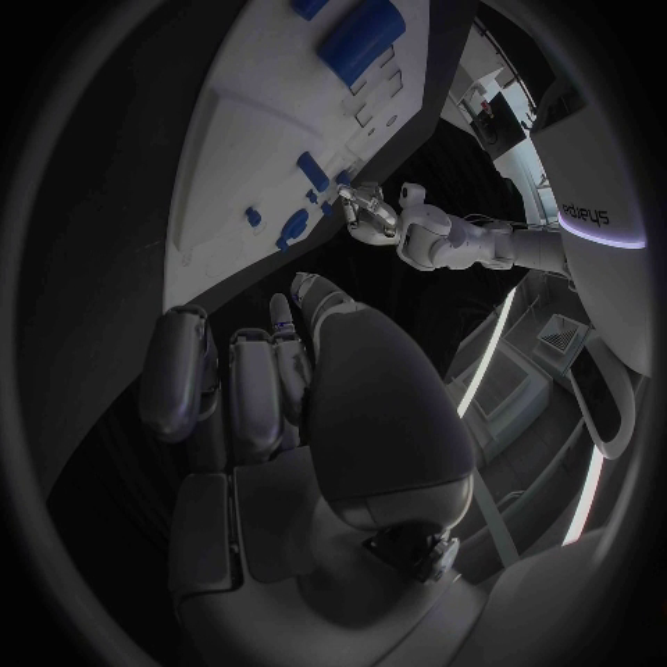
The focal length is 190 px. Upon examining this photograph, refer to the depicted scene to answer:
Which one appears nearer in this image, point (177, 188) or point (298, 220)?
point (177, 188)

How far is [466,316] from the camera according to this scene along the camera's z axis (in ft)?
3.724

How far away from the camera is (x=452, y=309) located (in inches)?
43.77

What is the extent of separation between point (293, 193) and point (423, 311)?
1.070 m

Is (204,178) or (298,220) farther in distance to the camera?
(298,220)

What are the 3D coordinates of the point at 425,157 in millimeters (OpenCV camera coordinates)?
(671, -970, 974)

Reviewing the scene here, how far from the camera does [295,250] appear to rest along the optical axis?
20.61 inches

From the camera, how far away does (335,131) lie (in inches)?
7.08

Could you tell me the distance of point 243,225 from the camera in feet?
0.602

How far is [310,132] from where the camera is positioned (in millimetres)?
142

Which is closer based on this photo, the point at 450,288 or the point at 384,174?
the point at 384,174

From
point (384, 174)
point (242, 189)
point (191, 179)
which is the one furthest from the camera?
point (384, 174)

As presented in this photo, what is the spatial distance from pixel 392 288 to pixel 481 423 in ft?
5.869

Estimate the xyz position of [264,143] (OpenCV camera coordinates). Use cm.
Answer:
(-5.0, -11.9, 11.3)

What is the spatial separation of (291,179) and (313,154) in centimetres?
3.4

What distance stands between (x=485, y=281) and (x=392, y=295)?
2.654ft

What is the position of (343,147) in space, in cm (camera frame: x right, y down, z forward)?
(2.3, -22.2, 22.8)

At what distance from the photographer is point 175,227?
0.113m

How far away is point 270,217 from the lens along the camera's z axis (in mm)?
246

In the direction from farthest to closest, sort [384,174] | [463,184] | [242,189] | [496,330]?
[496,330]
[463,184]
[384,174]
[242,189]

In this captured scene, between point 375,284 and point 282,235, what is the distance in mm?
796

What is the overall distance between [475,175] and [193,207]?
1.775m

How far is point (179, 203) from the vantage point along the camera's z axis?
0.329 feet
